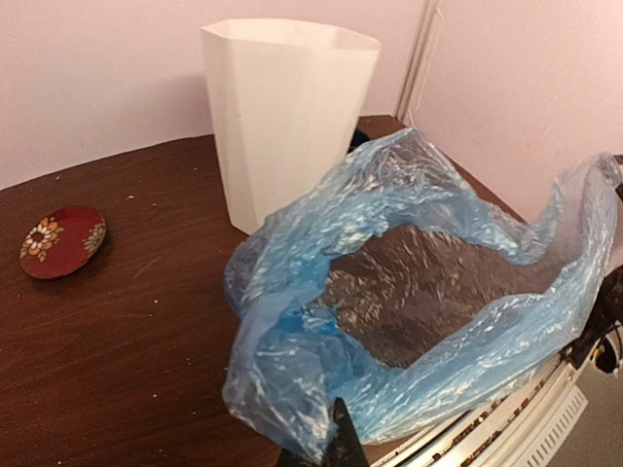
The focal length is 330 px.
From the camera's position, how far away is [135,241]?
443 millimetres

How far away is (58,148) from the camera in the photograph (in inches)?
20.35

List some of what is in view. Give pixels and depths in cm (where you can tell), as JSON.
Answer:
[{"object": "film", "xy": [389, 292]}, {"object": "bin", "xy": [287, 107], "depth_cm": 31.7}]

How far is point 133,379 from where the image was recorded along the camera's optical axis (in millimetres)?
303

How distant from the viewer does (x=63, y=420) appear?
245 mm

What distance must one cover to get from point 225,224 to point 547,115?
716 mm

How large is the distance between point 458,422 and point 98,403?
0.409m

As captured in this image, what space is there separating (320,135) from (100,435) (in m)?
0.411

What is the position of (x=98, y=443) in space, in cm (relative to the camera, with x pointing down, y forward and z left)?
(20.7, 24.2, 22.9)

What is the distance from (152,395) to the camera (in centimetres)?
29.6

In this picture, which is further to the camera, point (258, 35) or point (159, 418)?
point (258, 35)

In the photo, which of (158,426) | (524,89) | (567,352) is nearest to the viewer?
(158,426)

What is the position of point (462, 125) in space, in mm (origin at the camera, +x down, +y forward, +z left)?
(-321, 794, -389)

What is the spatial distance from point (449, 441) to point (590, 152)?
2.081ft

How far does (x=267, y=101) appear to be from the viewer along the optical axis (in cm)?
31.3

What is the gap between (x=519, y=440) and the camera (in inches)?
11.96

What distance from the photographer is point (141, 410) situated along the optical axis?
0.923ft

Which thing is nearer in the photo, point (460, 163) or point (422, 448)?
point (422, 448)
